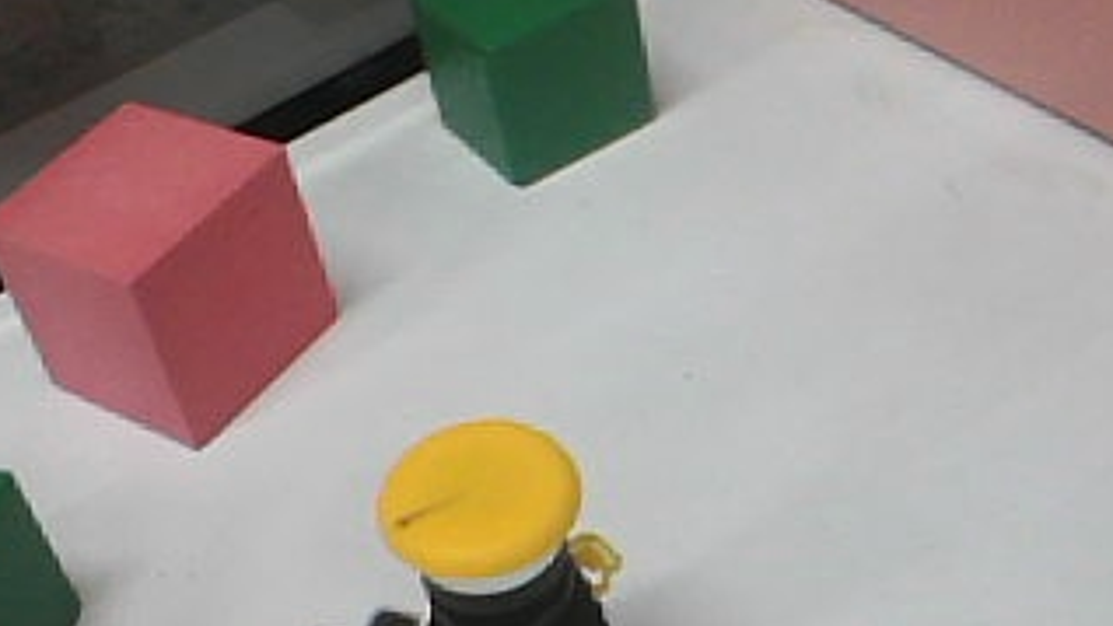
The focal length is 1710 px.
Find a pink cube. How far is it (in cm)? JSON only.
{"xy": [155, 253], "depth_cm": 41.7}
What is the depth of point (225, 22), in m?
0.51
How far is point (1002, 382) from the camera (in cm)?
39.8
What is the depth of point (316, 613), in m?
0.40
